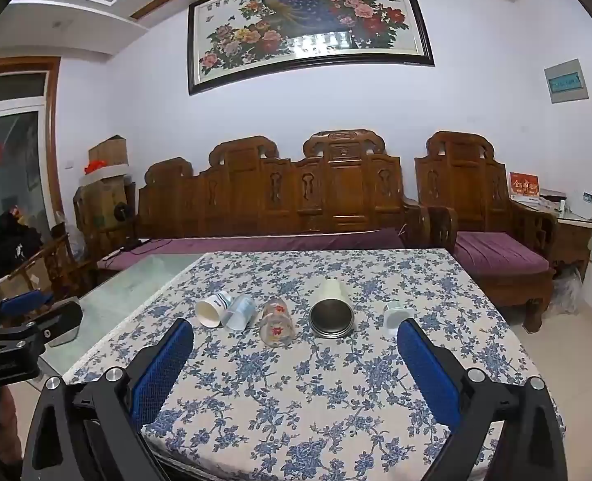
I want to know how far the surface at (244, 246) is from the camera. roughly 57.7 inches
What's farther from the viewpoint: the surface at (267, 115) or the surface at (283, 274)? the surface at (267, 115)
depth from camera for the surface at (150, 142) roughly 72.6 inches
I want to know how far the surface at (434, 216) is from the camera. roughly 40.3 inches
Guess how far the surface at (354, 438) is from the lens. roughly 10.2 inches
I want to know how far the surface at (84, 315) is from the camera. roughly 23.6 inches
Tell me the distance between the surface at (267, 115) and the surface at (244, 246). roughly 36.1 inches
